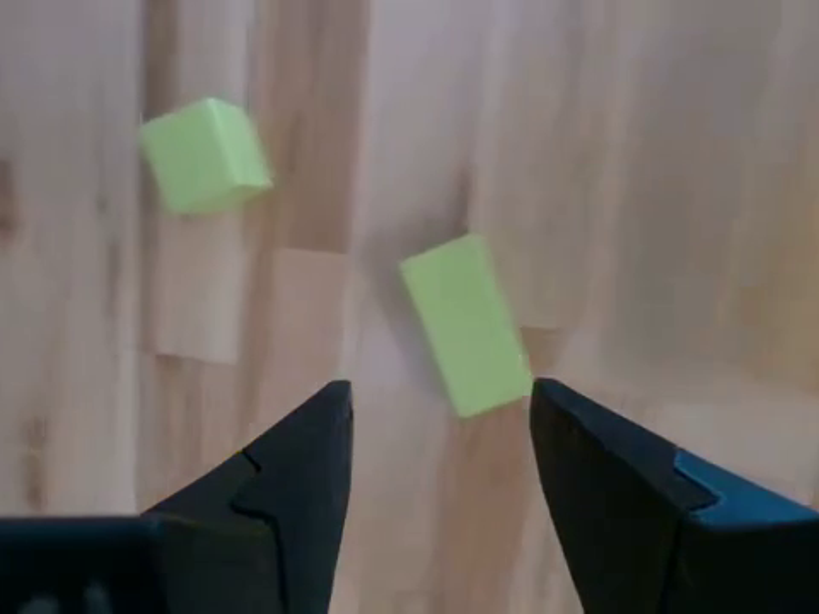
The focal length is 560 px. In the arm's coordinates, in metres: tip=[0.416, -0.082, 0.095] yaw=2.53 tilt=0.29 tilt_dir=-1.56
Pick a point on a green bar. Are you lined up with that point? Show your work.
Green bar: at (466, 324)
Spot straight below the gripper: (469, 332)
Offset right in the picture: about -0.001 m
Offset up in the picture: about 0.003 m
Picture right, in the arm's axes = (cos(yaw), sin(yaw)) = (cos(2.53), sin(2.53)) = (-0.819, 0.574)
Picture up, in the arm's axes = (-sin(yaw), cos(yaw)) = (-0.574, -0.819)
Move = offset right * picture right + offset up * picture up = -0.001 * (-0.819, 0.574) + 0.003 * (-0.574, -0.819) = (-0.001, -0.003) m
Goal = tip + move = (0.416, -0.082) + (-0.001, -0.003) = (0.415, -0.085) m
Distance to move = sqrt((-0.001)^2 + (-0.003)^2) = 0.003 m
Lined up (within 0.02 m)? 0.003 < 0.02, so yes
